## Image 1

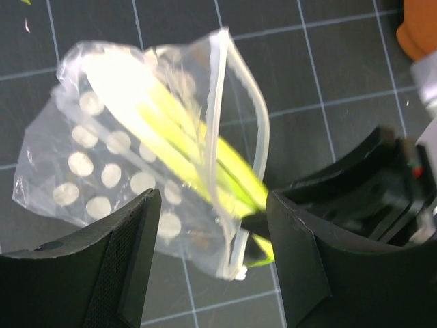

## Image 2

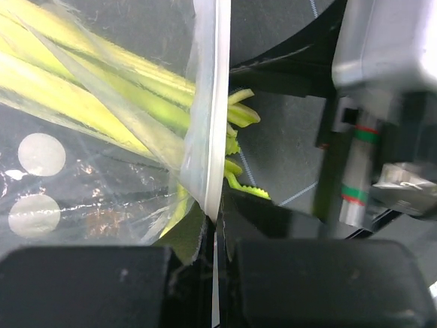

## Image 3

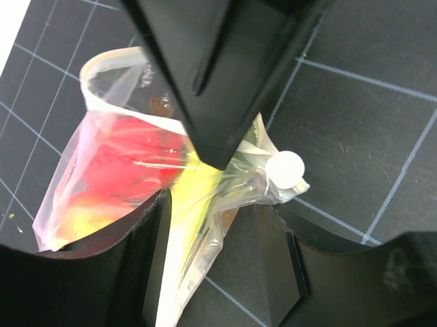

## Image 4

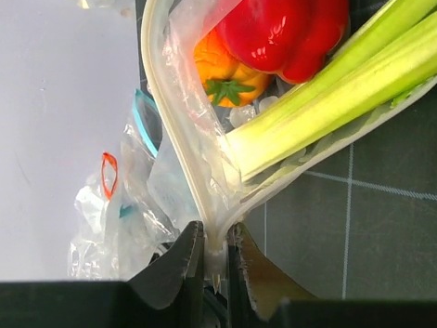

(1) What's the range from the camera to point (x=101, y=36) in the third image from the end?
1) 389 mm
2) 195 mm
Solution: 2) 195 mm
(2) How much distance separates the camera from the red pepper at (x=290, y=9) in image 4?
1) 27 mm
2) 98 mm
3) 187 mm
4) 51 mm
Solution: 3) 187 mm
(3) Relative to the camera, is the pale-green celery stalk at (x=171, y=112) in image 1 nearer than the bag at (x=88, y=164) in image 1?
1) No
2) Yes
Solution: 2) Yes
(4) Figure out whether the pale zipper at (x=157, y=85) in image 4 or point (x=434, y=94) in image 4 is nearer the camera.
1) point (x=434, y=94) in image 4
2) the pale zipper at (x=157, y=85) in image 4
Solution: 2) the pale zipper at (x=157, y=85) in image 4
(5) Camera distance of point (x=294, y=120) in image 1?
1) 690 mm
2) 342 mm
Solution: 2) 342 mm
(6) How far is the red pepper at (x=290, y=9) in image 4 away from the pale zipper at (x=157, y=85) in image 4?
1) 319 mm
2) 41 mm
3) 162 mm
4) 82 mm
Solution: 4) 82 mm
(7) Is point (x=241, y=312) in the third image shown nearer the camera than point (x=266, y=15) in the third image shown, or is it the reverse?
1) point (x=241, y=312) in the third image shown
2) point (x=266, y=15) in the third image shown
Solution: 2) point (x=266, y=15) in the third image shown
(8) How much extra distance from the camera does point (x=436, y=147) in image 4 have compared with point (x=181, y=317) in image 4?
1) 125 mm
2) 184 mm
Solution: 1) 125 mm
